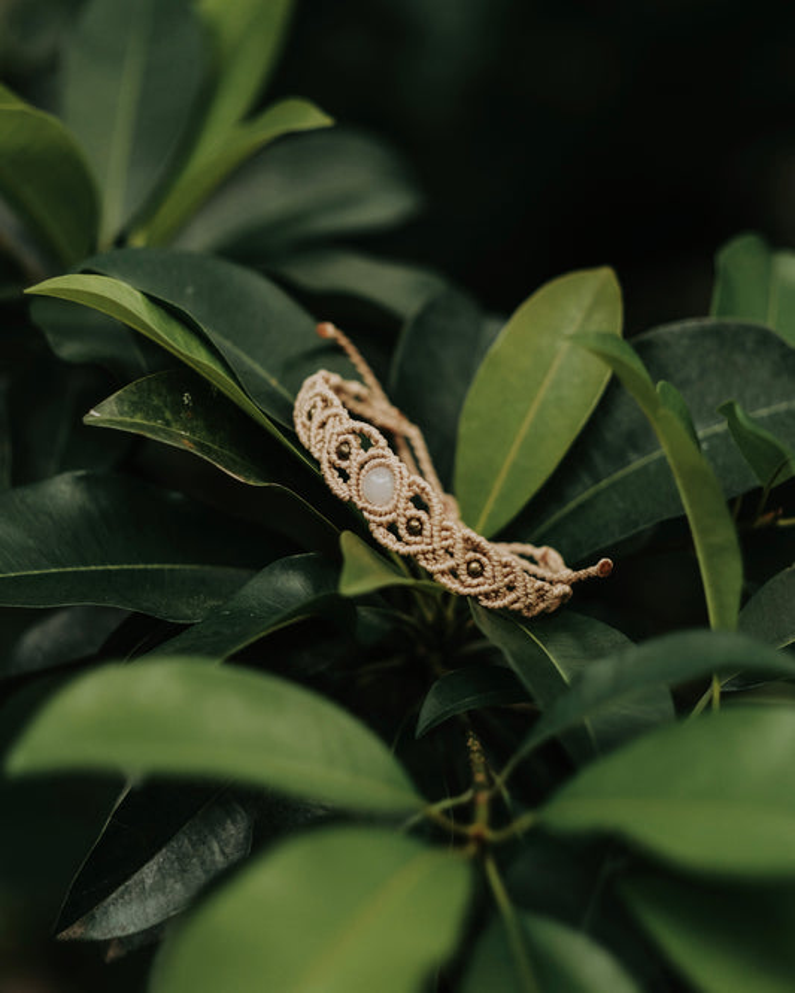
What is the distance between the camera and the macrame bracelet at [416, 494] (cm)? 26.4
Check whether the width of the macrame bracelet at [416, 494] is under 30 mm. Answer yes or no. Yes
